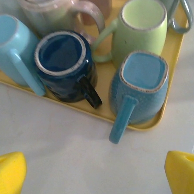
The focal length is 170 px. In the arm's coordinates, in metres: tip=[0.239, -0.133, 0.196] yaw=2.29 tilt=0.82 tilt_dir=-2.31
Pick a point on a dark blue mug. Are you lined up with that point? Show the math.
Dark blue mug: pixel (64, 66)
Going straight down, the gripper lands at: (109, 161)
Error right in the image ≈ -0.051 m
Error up in the image ≈ 0.116 m
Image right, in the arm's axes = (cos(yaw), sin(yaw)) = (cos(2.29), sin(2.29)) = (-0.659, 0.752)
Image up, in the arm's axes = (-sin(yaw), cos(yaw)) = (-0.752, -0.659)
Move = error right × image right + error up × image up = -0.051 × (-0.659, 0.752) + 0.116 × (-0.752, -0.659) = (-0.054, -0.115) m
New position = tip + move = (0.239, -0.133) + (-0.054, -0.115) = (0.185, -0.248) m
Distance to move = √((-0.054)² + (-0.115)²) = 0.127 m
Lined up (within 0.02 m)? 0.127 ≥ 0.02, so no
